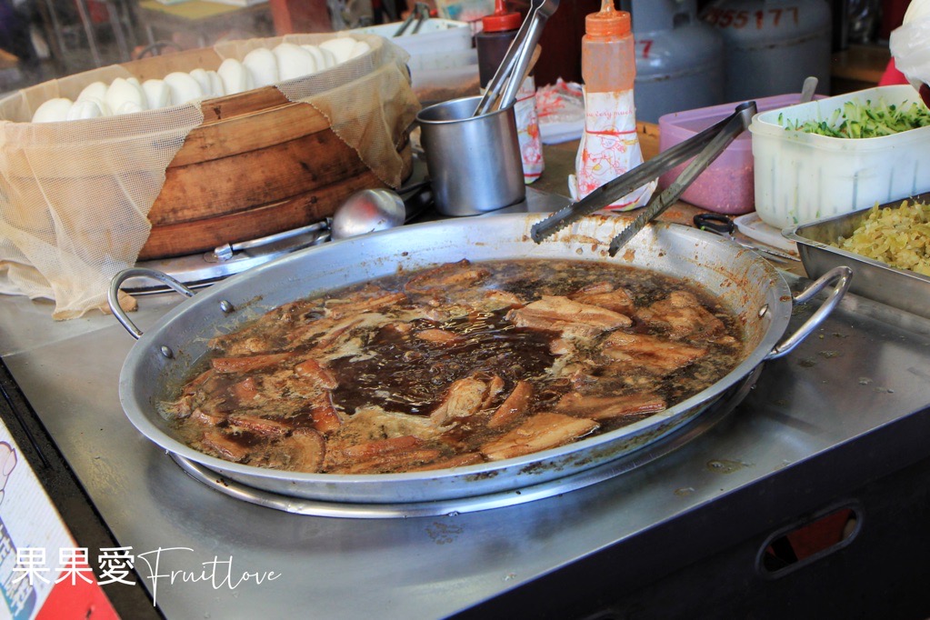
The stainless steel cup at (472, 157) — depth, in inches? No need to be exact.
52 in
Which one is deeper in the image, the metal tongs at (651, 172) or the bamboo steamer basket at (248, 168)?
The bamboo steamer basket
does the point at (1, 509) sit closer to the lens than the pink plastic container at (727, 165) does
Yep
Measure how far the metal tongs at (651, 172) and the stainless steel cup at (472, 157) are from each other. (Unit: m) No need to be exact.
0.28 m
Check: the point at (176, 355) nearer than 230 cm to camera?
Yep
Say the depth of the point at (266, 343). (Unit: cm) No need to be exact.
111 cm
